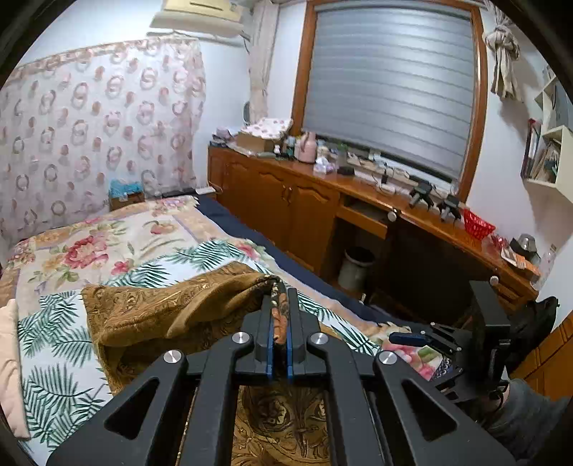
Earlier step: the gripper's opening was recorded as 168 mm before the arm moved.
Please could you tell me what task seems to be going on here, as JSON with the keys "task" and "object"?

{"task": "handling or arranging a blanket on a bed", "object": "brown blanket"}

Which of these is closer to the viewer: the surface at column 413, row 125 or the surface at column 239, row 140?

the surface at column 413, row 125

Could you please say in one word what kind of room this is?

Bedroom

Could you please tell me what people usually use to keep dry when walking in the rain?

An umbrella or raincoat

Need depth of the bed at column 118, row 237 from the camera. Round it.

0.9m

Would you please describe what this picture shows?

A wide-angle view past a black gripper shows a bed with patterned covers and a brown blanket, next to a long wooden counter with many small items under a window with a closed blind.

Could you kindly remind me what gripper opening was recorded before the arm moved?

168 mm

